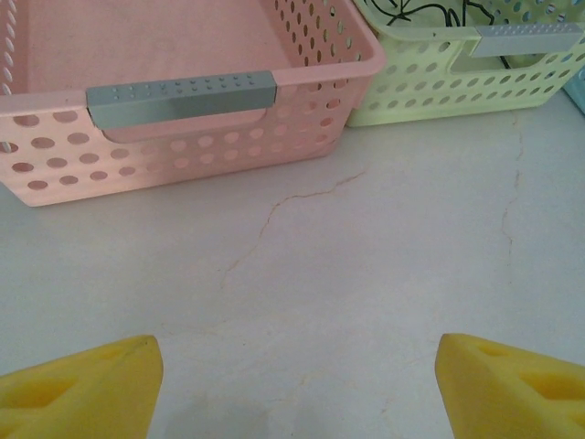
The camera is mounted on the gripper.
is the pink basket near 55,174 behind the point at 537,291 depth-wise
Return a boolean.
False
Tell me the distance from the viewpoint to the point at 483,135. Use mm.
Somewhere near 287 millimetres.
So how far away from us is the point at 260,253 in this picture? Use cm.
I'd say 21.0 centimetres.
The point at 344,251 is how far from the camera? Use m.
That's 0.218 metres.
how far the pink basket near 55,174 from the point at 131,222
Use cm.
Somewhere around 4.6 centimetres.
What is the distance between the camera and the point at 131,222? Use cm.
I'd estimate 20.9 centimetres.
